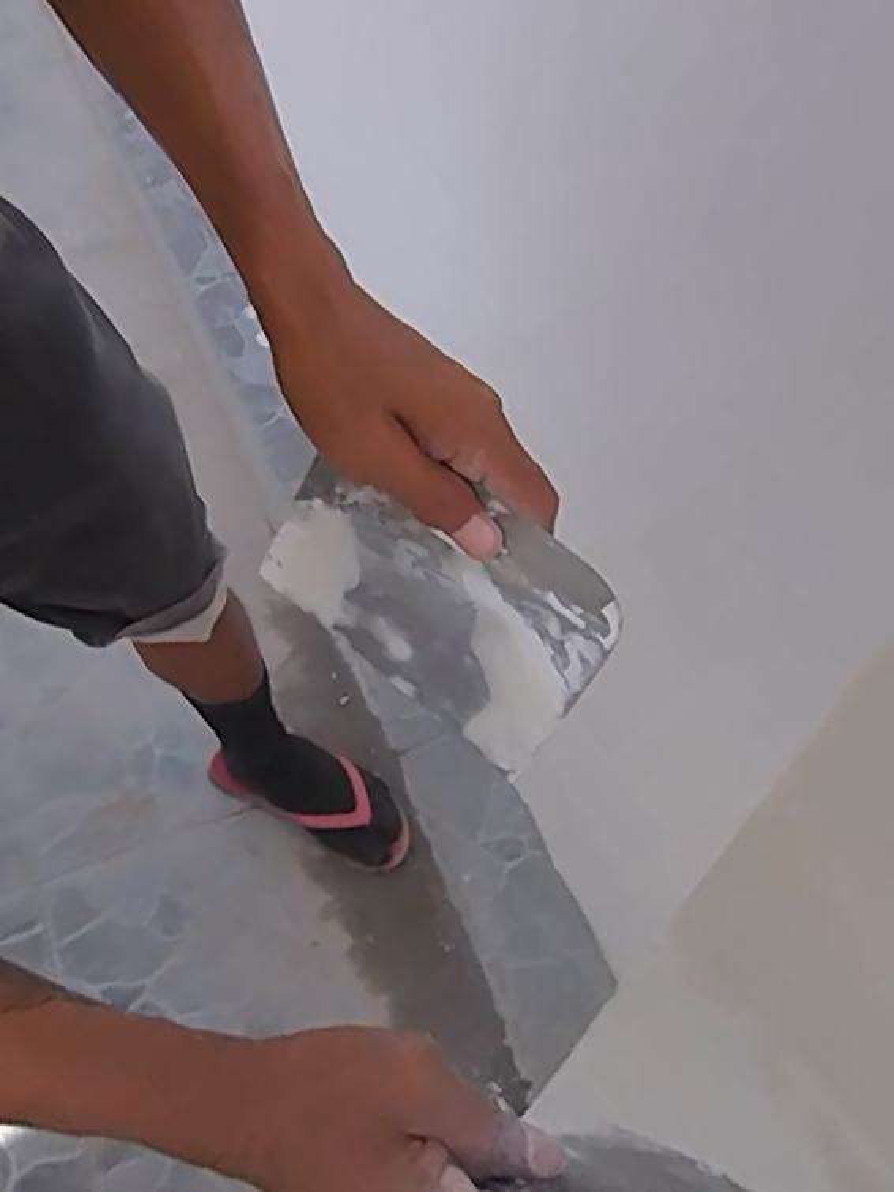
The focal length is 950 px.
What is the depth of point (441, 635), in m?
0.38
